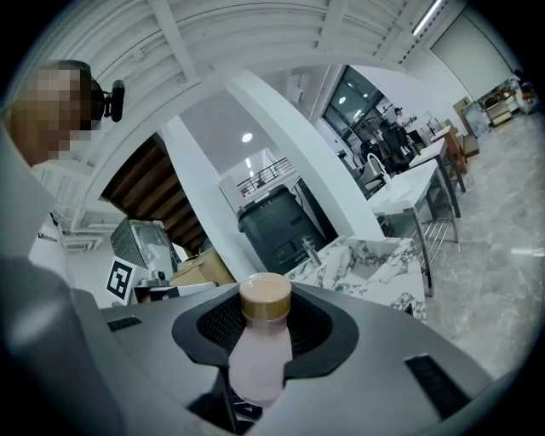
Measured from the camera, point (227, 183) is 210.3 cm away.
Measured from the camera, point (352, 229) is 74.7 cm away.
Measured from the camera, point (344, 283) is 57.6 cm away.
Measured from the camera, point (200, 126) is 349.9 cm away.
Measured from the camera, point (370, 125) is 390.1 cm away.
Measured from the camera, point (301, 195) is 141.9 cm away.
